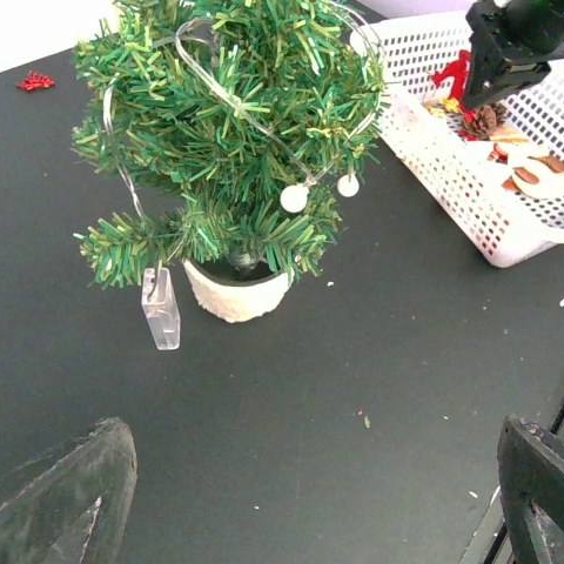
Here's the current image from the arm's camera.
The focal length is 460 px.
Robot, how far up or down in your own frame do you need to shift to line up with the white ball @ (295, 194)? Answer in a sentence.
Seen from the wrist camera, the white ball @ (295, 194) sits off the gripper axis vertically, at 0.004 metres up.
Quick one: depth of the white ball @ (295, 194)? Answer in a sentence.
The photo places the white ball @ (295, 194) at a depth of 0.264 metres.
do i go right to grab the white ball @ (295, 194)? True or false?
false
